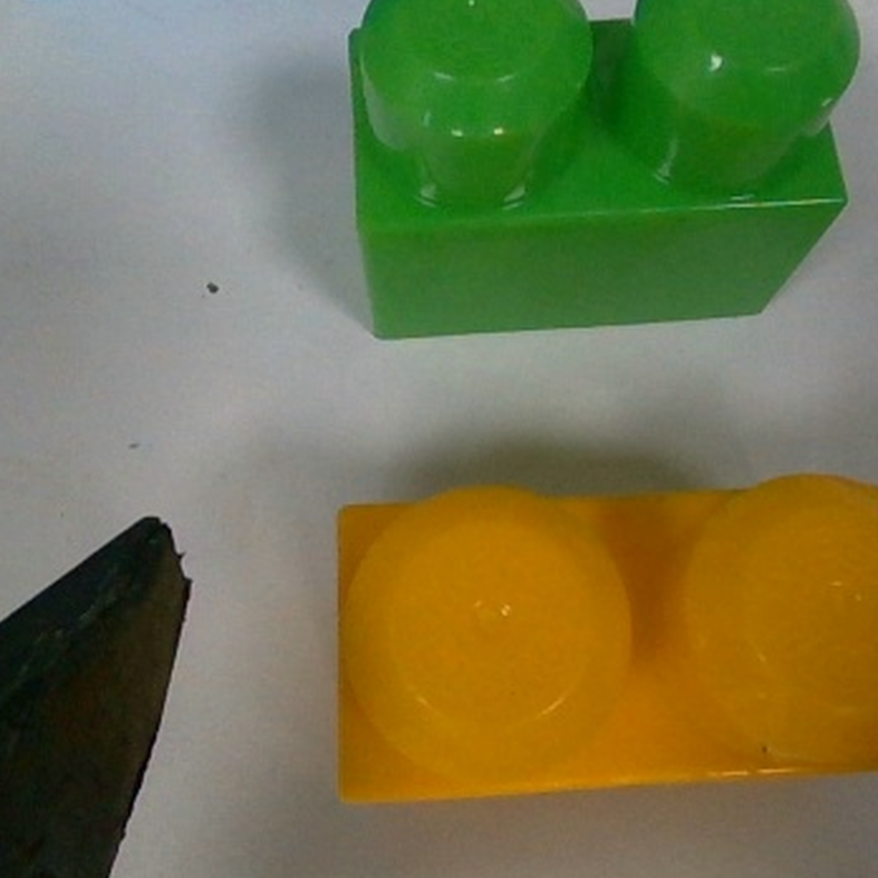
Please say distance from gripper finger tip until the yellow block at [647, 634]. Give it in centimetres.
1.0
